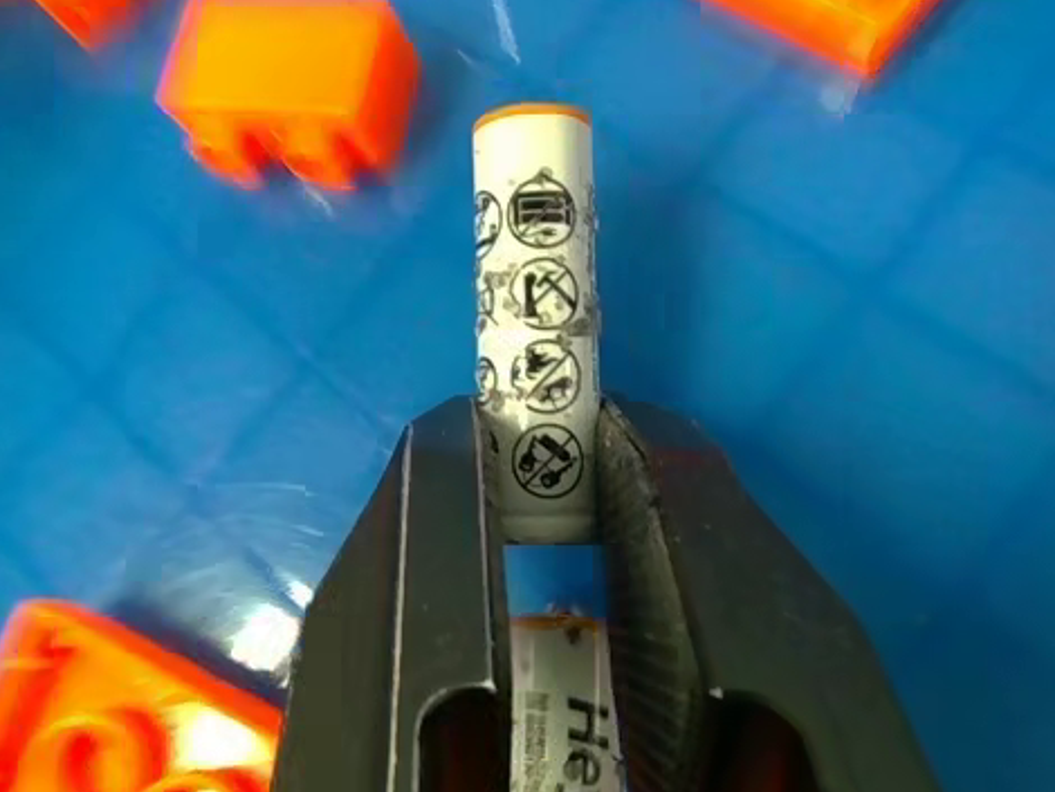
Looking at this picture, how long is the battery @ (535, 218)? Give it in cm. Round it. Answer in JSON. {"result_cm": 5}
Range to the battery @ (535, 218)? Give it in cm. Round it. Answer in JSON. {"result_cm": 10}
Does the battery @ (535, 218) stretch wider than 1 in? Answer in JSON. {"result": false}
